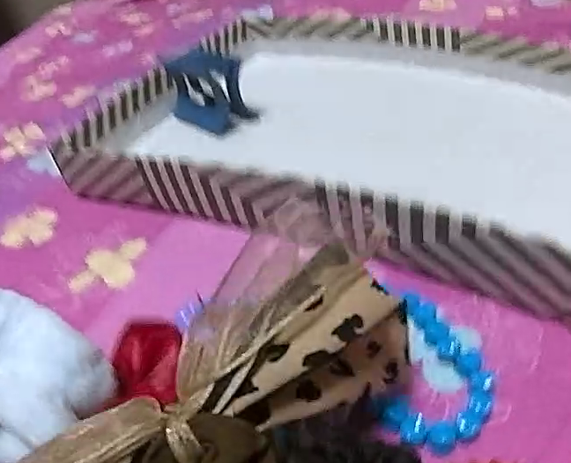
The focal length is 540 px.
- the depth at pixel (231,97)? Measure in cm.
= 34.6
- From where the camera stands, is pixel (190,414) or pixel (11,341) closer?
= pixel (190,414)
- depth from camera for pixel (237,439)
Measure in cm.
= 11.0
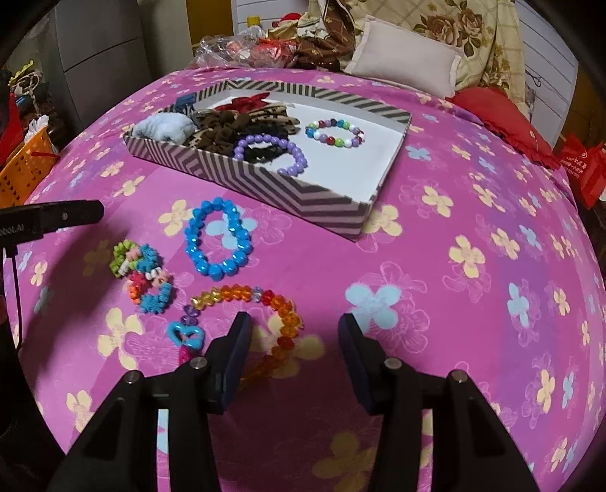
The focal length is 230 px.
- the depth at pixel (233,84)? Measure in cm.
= 32.9
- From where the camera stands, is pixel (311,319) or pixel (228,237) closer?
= pixel (311,319)
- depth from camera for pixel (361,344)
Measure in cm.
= 8.8
